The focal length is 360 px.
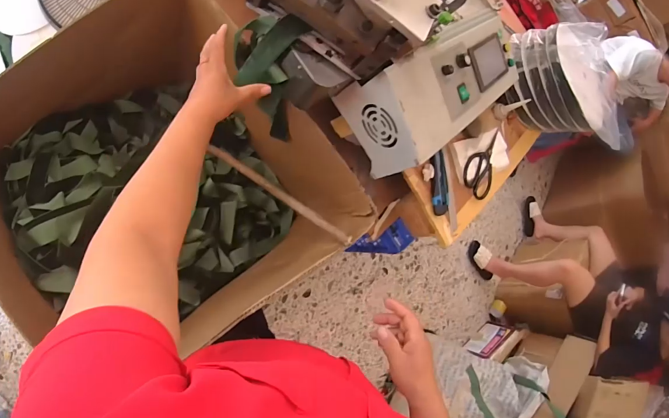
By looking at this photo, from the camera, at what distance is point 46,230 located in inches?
19.87

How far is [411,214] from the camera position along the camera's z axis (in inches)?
30.42

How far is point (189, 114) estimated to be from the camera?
39.3cm

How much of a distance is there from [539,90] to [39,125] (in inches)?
47.70

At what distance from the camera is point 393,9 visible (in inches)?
12.46

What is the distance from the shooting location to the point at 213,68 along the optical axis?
0.44 metres

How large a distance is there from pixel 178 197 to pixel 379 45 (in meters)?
0.29

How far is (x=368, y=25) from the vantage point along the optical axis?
392 millimetres

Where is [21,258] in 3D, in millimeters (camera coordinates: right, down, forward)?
(-611, 100, 509)

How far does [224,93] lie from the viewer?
0.43 meters

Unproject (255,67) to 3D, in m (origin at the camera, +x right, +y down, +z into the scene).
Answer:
(-0.117, -0.222, 0.523)

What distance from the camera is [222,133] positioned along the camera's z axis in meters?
0.93

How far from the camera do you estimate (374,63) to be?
42.9 centimetres

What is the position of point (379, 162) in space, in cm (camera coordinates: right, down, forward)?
(7.8, -7.8, 61.1)

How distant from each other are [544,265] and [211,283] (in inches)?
63.02

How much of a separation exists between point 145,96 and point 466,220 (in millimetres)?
937
